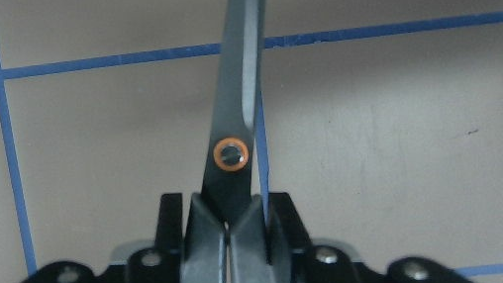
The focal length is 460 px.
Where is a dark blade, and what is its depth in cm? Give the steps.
Position in the image: (227, 189)
Endpoints: (221, 48), (260, 51)
Span in pixels = √((260 − 221)² + (51 − 48)²) = 39 px
Physical span ≈ 1.2 cm
Depth = focal length × physical span / span in pixels = 460 × 1.2 / 39 = 14.2 cm
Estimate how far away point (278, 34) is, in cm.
41.5
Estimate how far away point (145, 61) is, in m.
0.424
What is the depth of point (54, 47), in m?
0.426
